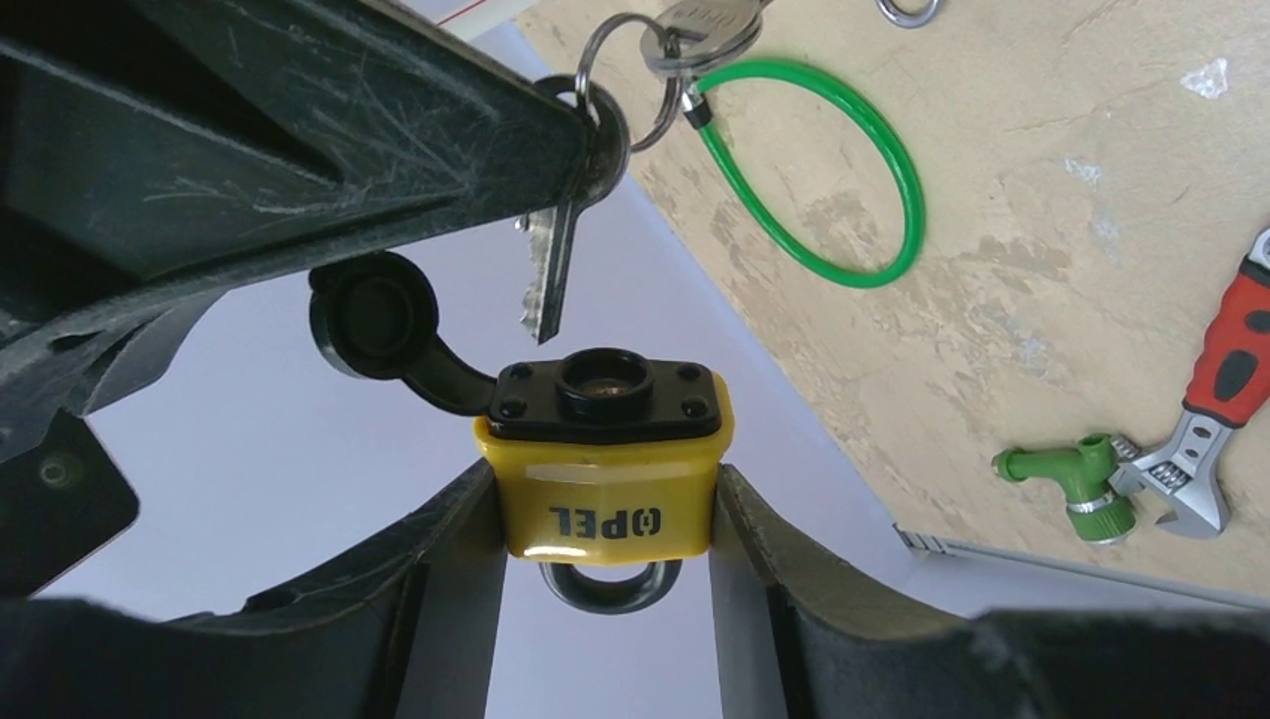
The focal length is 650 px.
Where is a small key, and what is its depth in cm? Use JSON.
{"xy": [548, 223], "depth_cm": 9.6}
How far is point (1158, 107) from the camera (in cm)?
29.6
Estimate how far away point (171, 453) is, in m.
0.629
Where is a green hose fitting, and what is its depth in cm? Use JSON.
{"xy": [1077, 468], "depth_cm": 45.7}
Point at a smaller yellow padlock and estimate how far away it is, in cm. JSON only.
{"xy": [601, 430], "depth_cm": 11.7}
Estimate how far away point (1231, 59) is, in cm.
26.6
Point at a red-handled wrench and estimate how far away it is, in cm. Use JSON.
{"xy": [1228, 390], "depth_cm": 34.0}
